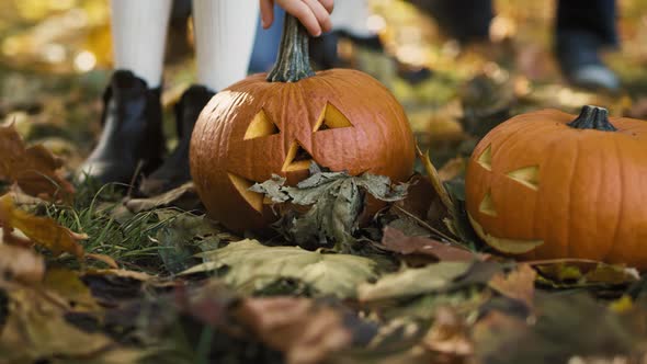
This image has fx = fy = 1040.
The orange pumpkin at pixel (293, 133) appears at a camera distance of 112.8 cm.
The black leather boot at pixel (127, 132) appears at a camera distance of 142.1 cm.
The carved jagged mouth at pixel (504, 241) appears at a camera distance of 107.4 cm.
The maple leaf at pixel (288, 266) appears at a camera distance of 99.2 cm.
Pixel (40, 237) appears at a camera distance of 104.0 cm.
